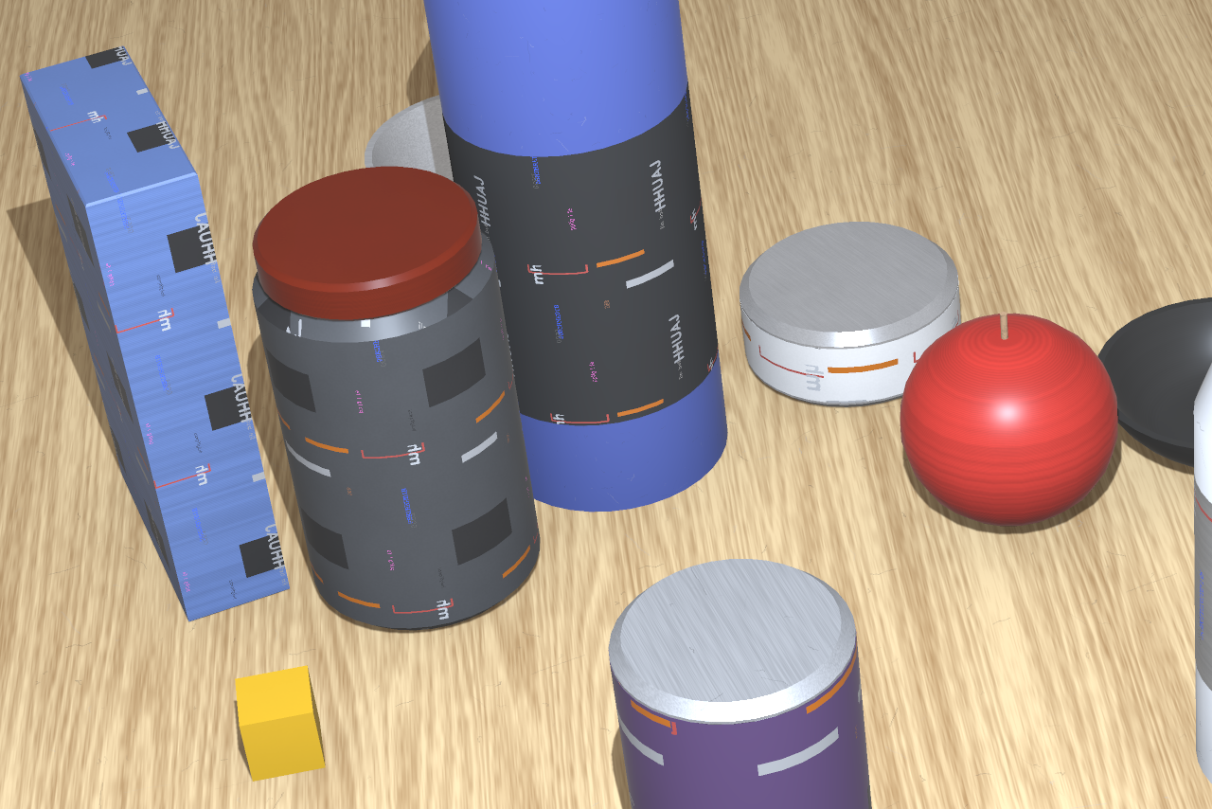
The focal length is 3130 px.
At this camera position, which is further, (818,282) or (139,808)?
(818,282)

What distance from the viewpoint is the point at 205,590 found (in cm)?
113.4

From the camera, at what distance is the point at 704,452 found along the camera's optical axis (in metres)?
1.171

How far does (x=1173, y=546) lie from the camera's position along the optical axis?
111.0 cm

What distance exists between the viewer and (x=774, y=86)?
1404 millimetres

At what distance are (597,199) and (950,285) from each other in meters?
0.179

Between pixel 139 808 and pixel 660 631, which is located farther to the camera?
pixel 139 808

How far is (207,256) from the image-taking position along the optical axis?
106.2cm

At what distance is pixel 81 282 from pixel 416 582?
0.165 metres

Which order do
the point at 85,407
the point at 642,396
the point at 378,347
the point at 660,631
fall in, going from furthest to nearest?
1. the point at 85,407
2. the point at 642,396
3. the point at 378,347
4. the point at 660,631

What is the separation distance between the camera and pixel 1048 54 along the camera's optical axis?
139.9 centimetres

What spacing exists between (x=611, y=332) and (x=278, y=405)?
12.3cm

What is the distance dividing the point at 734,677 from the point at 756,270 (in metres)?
0.337

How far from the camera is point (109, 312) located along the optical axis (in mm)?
1066

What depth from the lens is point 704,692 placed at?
0.908 meters

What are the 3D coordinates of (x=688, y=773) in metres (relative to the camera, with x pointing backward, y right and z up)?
(-0.918, 0.024, -0.108)

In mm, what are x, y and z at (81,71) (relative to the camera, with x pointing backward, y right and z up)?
(-1110, -186, 118)

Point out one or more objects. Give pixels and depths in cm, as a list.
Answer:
- box [157, 329]: 106.9 cm
- jar [396, 396]: 105.4 cm
